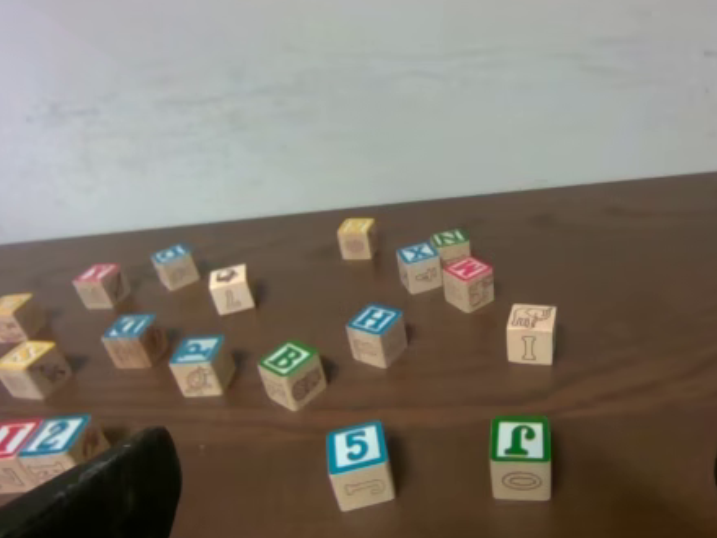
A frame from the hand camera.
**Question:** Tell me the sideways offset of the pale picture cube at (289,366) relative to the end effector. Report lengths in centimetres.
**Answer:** left 9.7

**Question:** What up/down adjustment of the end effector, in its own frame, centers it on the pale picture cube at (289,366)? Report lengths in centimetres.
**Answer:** down 11.9

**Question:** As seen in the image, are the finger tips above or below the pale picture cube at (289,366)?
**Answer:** below

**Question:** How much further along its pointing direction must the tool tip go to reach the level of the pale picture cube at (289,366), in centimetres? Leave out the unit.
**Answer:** 21.2

